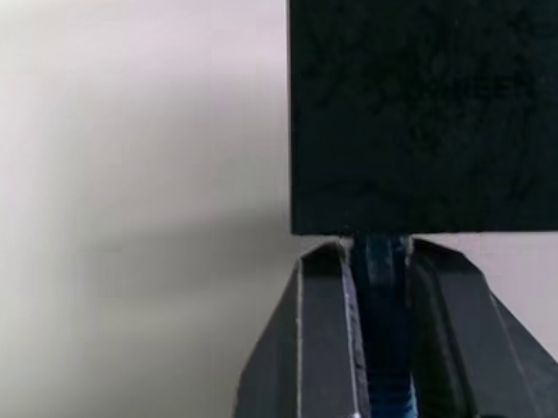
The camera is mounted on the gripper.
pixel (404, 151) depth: 8.0 centimeters
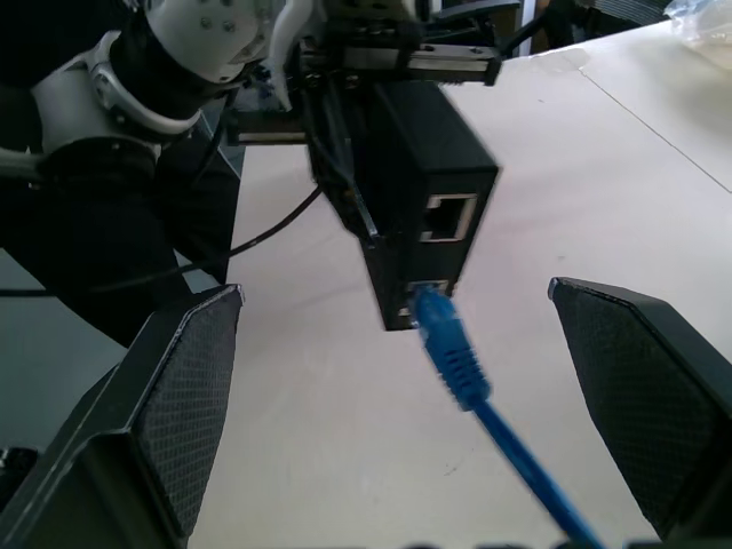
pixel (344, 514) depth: 21.5 centimeters
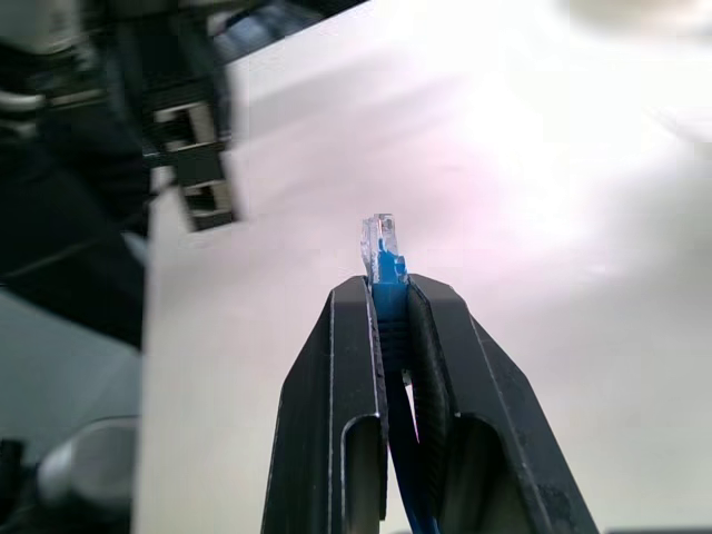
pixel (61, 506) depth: 36.2 centimeters
